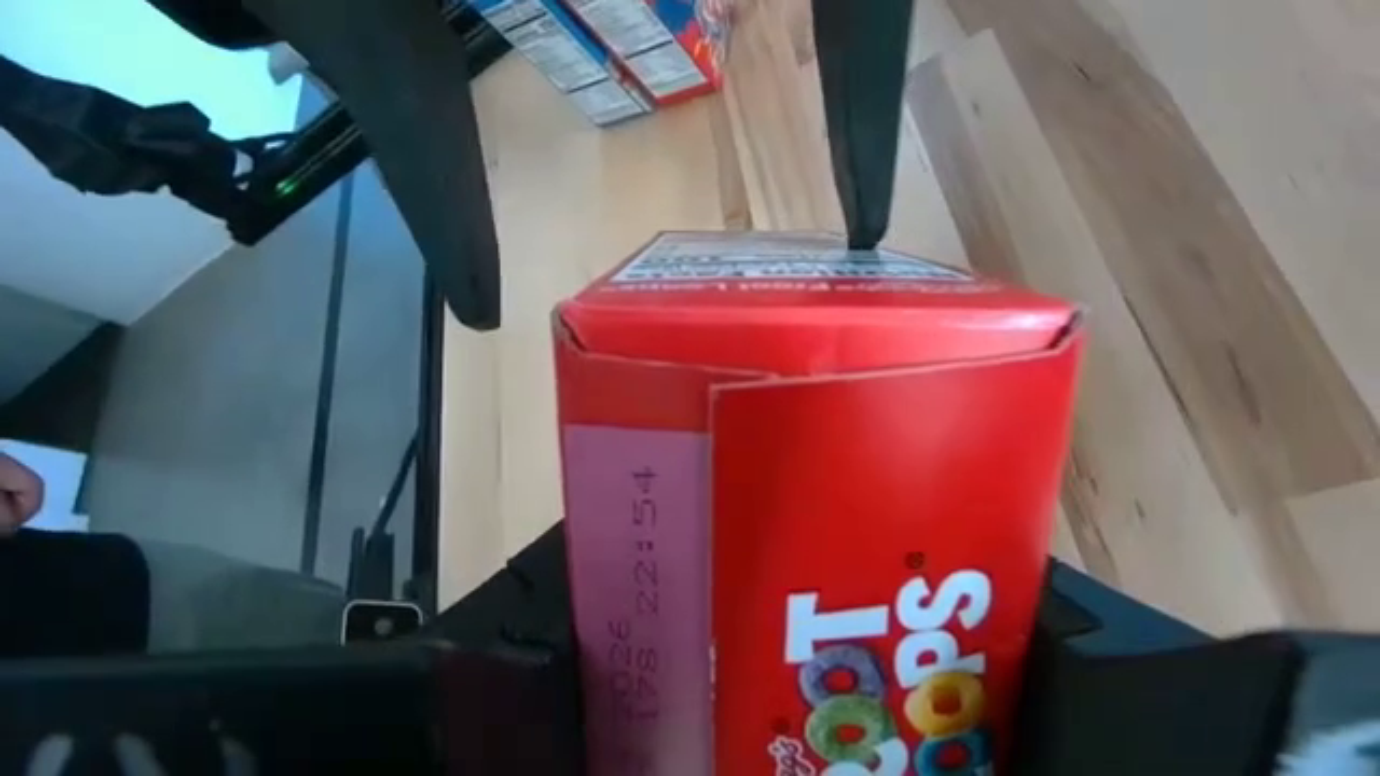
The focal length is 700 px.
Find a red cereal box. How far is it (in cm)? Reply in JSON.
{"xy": [816, 386], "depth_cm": 5.1}
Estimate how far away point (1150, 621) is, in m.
0.06
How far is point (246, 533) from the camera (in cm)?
200.2
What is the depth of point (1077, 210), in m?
0.27
